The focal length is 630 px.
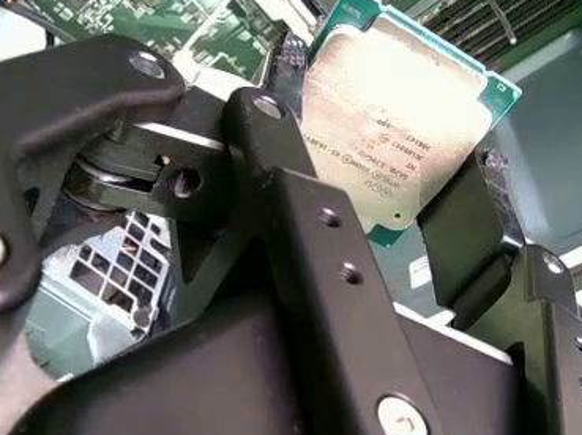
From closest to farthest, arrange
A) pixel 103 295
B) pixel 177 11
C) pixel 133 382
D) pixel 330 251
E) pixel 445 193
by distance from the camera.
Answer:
1. pixel 133 382
2. pixel 330 251
3. pixel 445 193
4. pixel 177 11
5. pixel 103 295

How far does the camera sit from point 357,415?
0.211ft

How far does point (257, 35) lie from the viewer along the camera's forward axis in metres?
0.33

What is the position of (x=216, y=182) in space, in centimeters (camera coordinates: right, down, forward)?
(-1.4, -0.6, 11.9)

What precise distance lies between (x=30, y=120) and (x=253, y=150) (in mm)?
35

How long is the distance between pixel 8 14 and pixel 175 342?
32.4cm

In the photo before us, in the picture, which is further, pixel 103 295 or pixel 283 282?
pixel 103 295

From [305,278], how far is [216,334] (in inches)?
0.52

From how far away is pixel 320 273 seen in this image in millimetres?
81

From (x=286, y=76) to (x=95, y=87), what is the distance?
0.170 feet

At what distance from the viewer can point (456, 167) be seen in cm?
15.6

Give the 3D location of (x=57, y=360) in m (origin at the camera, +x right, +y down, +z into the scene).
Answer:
(-0.137, 0.084, 0.373)

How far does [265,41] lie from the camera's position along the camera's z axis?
1.070 feet

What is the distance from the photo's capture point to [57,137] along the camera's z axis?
88mm

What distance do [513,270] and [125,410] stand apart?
87mm

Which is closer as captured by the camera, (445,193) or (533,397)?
(533,397)

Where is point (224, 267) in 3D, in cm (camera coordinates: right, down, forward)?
(-1.1, 0.8, 10.4)

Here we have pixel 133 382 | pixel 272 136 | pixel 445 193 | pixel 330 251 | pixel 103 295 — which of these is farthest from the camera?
pixel 103 295

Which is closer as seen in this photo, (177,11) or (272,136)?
(272,136)

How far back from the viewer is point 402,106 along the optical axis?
15.1 cm

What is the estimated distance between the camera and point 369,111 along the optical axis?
151mm

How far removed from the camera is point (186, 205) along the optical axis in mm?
121

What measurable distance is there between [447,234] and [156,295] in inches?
10.50
